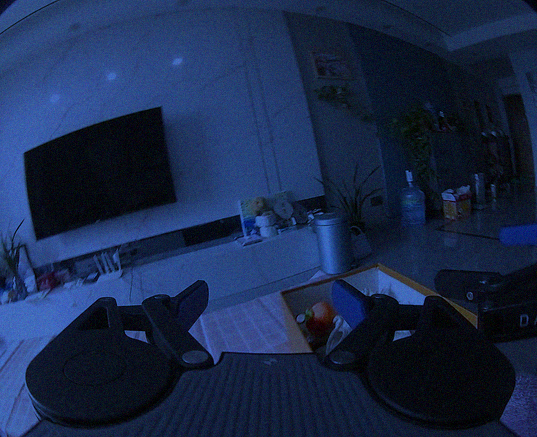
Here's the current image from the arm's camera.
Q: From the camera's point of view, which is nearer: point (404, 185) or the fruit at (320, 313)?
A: fruit at (320, 313)
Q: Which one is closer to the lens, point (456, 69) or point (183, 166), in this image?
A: point (183, 166)
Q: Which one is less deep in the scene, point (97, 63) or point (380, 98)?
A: point (97, 63)
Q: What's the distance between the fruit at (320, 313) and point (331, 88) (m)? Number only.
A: 2.26
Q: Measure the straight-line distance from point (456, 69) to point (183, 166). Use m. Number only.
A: 4.62
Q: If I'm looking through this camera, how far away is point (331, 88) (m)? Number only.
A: 2.05
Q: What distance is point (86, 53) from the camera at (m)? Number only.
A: 1.28
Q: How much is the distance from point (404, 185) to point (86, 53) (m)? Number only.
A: 3.34
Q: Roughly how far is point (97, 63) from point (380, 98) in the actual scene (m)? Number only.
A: 2.73
